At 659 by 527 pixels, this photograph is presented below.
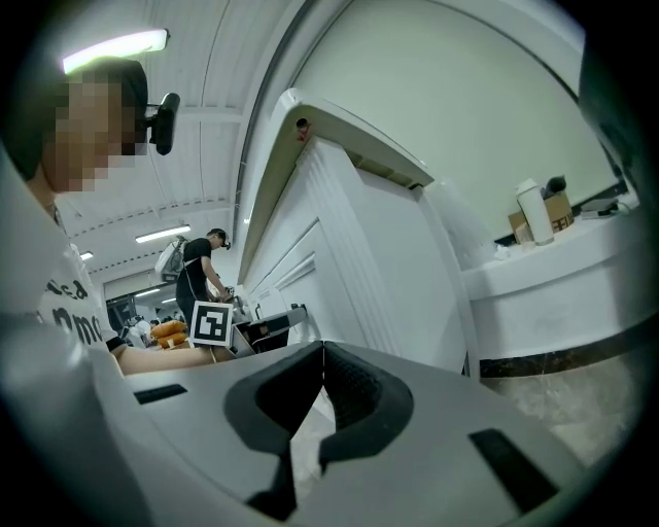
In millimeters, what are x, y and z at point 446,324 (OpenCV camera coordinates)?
(277, 145, 301)

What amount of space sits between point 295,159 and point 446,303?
1.460ft

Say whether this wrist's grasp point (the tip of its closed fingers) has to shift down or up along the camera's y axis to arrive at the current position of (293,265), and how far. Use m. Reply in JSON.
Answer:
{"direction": "up", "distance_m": 0.049}

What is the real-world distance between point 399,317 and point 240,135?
95.90 inches

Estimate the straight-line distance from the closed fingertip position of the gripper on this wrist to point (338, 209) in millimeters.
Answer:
126

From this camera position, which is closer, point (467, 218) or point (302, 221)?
point (302, 221)

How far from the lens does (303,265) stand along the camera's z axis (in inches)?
9.73

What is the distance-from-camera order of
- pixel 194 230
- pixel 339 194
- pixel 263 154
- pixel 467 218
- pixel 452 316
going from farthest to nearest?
pixel 194 230
pixel 467 218
pixel 452 316
pixel 263 154
pixel 339 194

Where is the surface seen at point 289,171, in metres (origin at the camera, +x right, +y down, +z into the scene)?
(-0.058, -0.137, 0.210)

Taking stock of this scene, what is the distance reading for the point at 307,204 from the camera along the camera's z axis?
207 mm

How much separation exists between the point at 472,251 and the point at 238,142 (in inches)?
99.83

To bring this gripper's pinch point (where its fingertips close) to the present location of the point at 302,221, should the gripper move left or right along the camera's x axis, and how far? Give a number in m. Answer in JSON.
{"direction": "left", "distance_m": 0.032}

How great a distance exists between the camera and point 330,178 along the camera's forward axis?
16.1 cm

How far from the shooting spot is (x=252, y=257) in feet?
1.68

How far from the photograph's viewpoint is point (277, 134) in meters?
0.15

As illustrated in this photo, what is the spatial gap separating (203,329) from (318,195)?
0.25 metres

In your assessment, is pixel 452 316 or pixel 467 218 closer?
pixel 452 316

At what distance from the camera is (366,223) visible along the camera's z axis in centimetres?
15.7

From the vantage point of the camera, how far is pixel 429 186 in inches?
17.74

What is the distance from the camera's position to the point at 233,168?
6.293 feet

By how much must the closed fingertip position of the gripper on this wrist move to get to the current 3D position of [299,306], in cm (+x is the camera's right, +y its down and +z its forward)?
(-5.1, 3.2, 19.3)

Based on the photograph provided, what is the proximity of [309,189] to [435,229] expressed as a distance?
415mm

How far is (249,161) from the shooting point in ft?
5.97

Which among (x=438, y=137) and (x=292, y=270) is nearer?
(x=292, y=270)

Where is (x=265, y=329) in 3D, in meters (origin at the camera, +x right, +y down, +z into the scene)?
(-0.101, 0.107, 0.229)

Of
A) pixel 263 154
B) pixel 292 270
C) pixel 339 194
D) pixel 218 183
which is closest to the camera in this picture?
pixel 339 194

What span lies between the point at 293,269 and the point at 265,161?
178 mm
